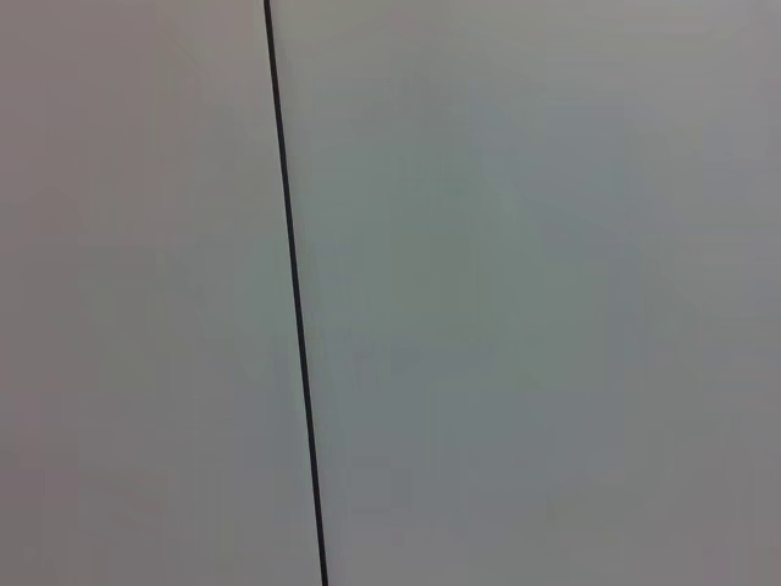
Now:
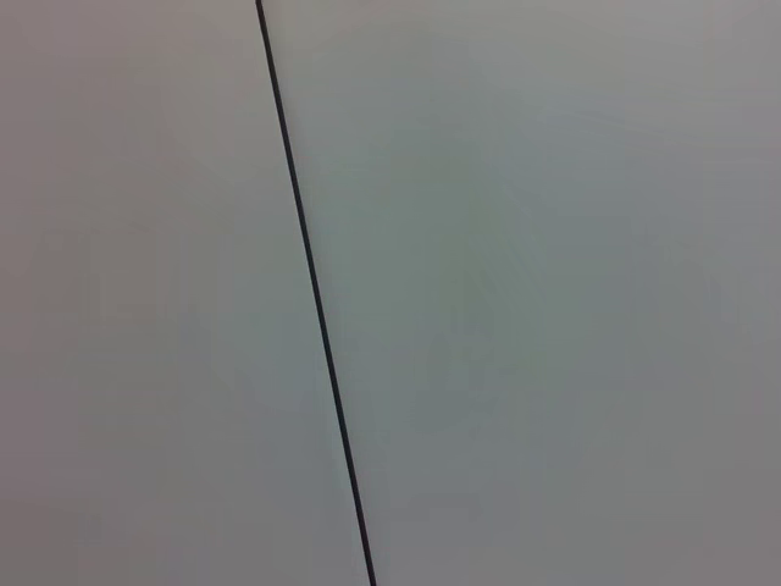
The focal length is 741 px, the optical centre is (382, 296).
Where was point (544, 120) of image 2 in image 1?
[530, 81]
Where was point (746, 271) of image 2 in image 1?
[706, 248]
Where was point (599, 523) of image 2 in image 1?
[539, 472]
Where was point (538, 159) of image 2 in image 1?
[520, 119]
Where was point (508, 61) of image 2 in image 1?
[500, 19]
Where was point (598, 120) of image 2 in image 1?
[582, 86]
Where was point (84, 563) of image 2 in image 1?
[40, 464]
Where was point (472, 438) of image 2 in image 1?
[428, 382]
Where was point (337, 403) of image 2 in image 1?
[301, 336]
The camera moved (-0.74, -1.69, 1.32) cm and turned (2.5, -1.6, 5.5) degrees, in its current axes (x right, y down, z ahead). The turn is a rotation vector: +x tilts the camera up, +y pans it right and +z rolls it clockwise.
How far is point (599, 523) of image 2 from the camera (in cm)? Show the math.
Same point in image 1: (539, 472)
Lens distortion: small
With the camera's turn undone = (539, 472) rotated by (-2.5, 1.6, -5.5) degrees = (581, 491)
Disparity in y = 491 - 523 = -32 px
Pixels from centre = 491 - 296 = 195 px
Depth = (focal length * move down - pixels from centre * move ahead) / disparity = (741 * (-1.69) - 195 * 1.32) / (-32) = (-1252.29 - 257.4) / (-32) = -1509.69 / (-32) = 47.2 cm
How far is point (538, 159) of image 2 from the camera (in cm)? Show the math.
Same point in image 1: (520, 119)
Lens distortion: small
With the camera's turn undone = (520, 119) rotated by (-2.5, 1.6, -5.5) degrees = (524, 139)
Disparity in y = 139 - 159 = -20 px
Pixels from centre = 139 - 296 = -157 px
Depth = (focal length * move down - pixels from centre * move ahead) / disparity = (741 * (-1.69) - (-157) * 1.32) / (-20) = (-1252.29 - (-207.24)) / (-20) = -1045.05 / (-20) = 52.3 cm
